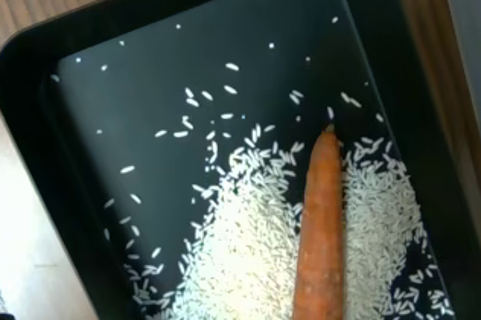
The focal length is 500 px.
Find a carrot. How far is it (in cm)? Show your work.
Location: (317, 302)
Edge pixels: (300, 248), (342, 252)
Apparent size = √((342 − 300)² + (252 − 248)²) = 42 px
Real size ≈ 2.2 cm
Depth = focal length × real size / apparent size = 500 × 2.2 / 42 = 26.2 cm
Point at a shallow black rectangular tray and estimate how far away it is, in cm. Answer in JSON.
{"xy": [114, 49], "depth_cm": 25.3}
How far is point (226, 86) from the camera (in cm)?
26.2
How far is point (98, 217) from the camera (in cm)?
26.1
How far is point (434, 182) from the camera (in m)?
0.267
